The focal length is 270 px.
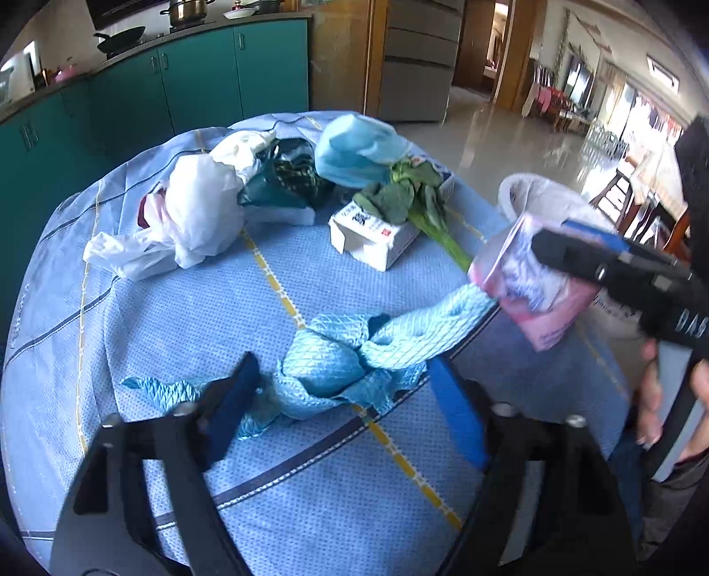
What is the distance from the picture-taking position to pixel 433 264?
0.580ft

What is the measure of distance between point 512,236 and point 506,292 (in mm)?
28

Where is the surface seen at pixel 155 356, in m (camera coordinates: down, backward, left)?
(0.042, -0.127, 0.110)

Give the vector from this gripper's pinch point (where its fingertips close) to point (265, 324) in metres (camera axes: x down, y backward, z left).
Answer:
(-0.013, -0.015, 0.043)

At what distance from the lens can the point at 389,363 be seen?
4.21 inches

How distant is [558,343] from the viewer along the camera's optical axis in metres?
0.140

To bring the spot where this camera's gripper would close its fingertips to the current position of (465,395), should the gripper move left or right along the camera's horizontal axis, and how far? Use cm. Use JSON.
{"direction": "right", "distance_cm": 4.1}

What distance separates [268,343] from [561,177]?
8.096ft

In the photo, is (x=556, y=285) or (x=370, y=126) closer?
(x=556, y=285)

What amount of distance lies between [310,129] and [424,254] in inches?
9.23

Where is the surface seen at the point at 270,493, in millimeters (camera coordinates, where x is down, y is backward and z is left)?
(92, -91, 33)

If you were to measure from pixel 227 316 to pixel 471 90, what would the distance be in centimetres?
517.7

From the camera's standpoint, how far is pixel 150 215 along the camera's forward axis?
0.131 meters

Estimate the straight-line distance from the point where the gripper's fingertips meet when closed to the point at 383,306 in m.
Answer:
0.040

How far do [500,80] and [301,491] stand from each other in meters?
4.669

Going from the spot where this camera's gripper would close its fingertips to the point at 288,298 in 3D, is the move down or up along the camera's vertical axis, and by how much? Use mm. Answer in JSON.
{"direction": "up", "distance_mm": 27}

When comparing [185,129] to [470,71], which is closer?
[185,129]

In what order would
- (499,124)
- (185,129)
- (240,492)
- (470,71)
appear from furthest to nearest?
(470,71) > (499,124) > (185,129) > (240,492)

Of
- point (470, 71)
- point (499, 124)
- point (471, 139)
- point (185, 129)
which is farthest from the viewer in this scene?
point (470, 71)

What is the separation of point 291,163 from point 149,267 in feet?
0.400

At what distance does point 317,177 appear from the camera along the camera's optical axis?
173 millimetres

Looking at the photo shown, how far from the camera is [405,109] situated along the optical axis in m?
1.564

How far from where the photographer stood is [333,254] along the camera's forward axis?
178 mm

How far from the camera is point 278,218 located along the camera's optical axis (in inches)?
6.98

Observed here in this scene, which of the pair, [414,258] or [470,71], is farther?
[470,71]

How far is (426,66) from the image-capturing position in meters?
1.324

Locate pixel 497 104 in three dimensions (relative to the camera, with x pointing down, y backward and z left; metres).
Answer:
(-2.751, -2.960, -2.341)
